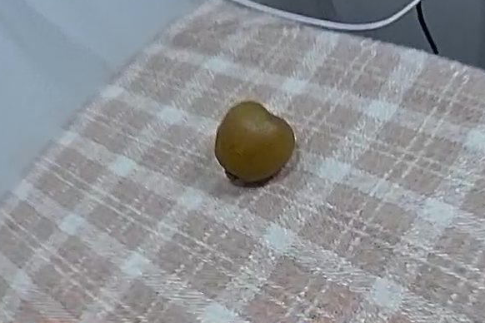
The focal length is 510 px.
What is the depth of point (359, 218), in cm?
19.4
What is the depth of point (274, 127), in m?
0.204
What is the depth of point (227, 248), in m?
0.204
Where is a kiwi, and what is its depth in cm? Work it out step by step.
Location: (254, 143)
Edge pixels: (220, 123), (283, 166)
Span in pixels = sqrt((283 - 220)^2 + (166 - 123)^2) = 76 px
Real span: about 3.2 cm
Depth = focal length * real span / span in pixels = 510 * 3.2 / 76 = 21.5 cm
